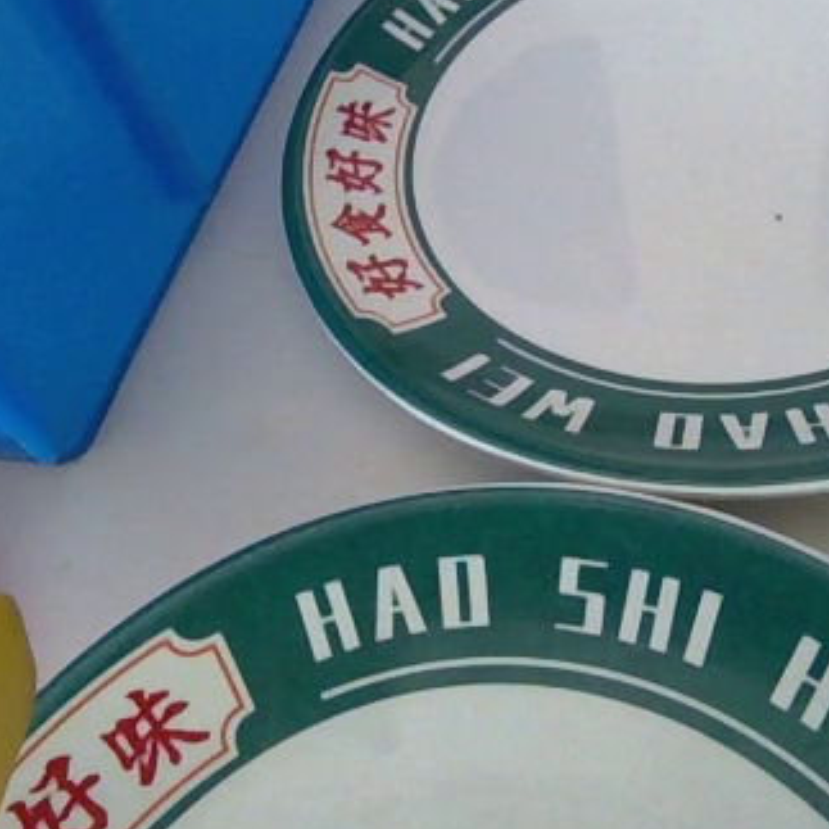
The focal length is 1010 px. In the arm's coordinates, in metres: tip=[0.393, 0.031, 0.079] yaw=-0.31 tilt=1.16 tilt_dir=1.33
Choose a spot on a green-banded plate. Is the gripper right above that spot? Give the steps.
Green-banded plate: pixel (545, 699)
Spot straight below the gripper: (599, 808)
Error right in the image ≈ -0.007 m
Error up in the image ≈ 0.015 m
Image right, in the arm's axes = (cos(yaw), sin(yaw)) = (cos(-0.31), sin(-0.31)) = (0.952, -0.305)
Image up, in the arm's axes = (-sin(yaw), cos(yaw)) = (0.305, 0.952)
Move = error right × image right + error up × image up = -0.007 × (0.952, -0.305) + 0.015 × (0.305, 0.952) = (-0.002, 0.016) m
Target = tip + move = (0.393, 0.031) + (-0.002, 0.016) = (0.391, 0.047) m
Distance to move = √((-0.002)² + 0.016²) = 0.016 m
Lined up (within 0.02 m)? 0.016 < 0.02, so yes
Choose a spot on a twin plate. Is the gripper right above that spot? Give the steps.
Twin plate: pixel (750, 160)
Spot straight below the gripper: (599, 808)
Error right in the image ≈ 0.038 m
Error up in the image ≈ 0.121 m
Image right, in the arm's axes = (cos(yaw), sin(yaw)) = (cos(-0.31), sin(-0.31)) = (0.952, -0.305)
Image up, in the arm's axes = (-sin(yaw), cos(yaw)) = (0.305, 0.952)
Move = error right × image right + error up × image up = 0.038 × (0.952, -0.305) + 0.121 × (0.305, 0.952) = (0.073, 0.104) m
Target = tip + move = (0.393, 0.031) + (0.073, 0.104) = (0.466, 0.135) m
Distance to move = √(0.073² + 0.104²) = 0.127 m
Lined up (within 0.02 m)? 0.127 ≥ 0.02, so no
